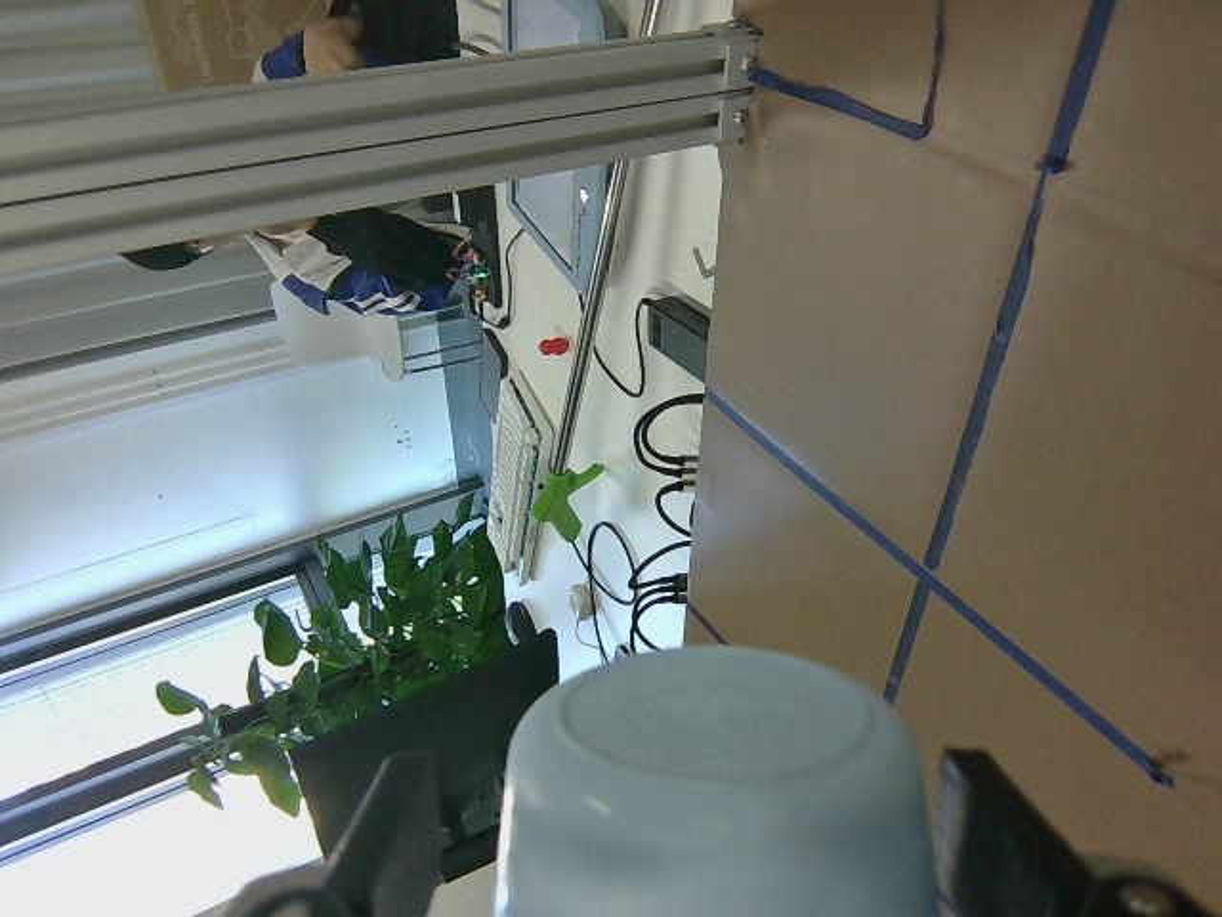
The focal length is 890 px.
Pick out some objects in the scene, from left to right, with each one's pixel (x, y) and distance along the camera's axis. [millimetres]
1. black monitor: [468, 721], 1044 mm
2. white keyboard: [522, 434], 1276 mm
3. black power adapter: [678, 327], 807 mm

